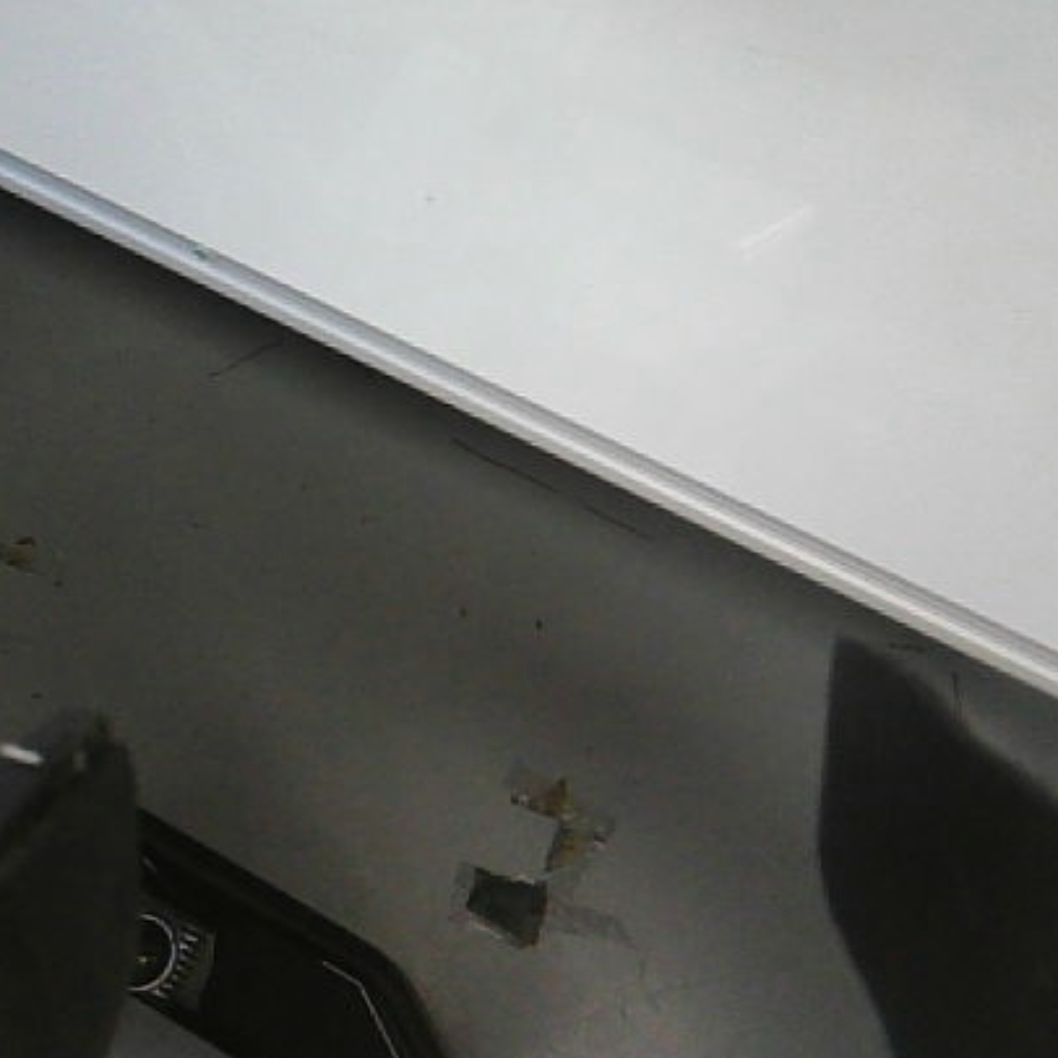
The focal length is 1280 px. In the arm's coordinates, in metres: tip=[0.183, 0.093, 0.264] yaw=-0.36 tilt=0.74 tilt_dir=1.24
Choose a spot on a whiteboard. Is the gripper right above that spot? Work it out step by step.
Whiteboard: pixel (678, 82)
Where the gripper would land: (528, 938)
Gap right in the image ≈ 0.055 m
Gap up in the image ≈ 0.226 m
Image right, in the arm's axes = (cos(yaw), sin(yaw)) = (cos(-0.36), sin(-0.36)) = (0.936, -0.352)
Image up, in the arm's axes = (-sin(yaw), cos(yaw)) = (0.352, 0.936)
Move = gap right * image right + gap up * image up = 0.055 * (0.936, -0.352) + 0.226 * (0.352, 0.936) = (0.131, 0.192) m
New position = tip + move = (0.183, 0.093) + (0.131, 0.192) = (0.314, 0.285) m
Distance to move = sqrt(0.131^2 + 0.192^2) = 0.232 m
Lined up (within 0.02 m)? 0.232 >= 0.02, so no
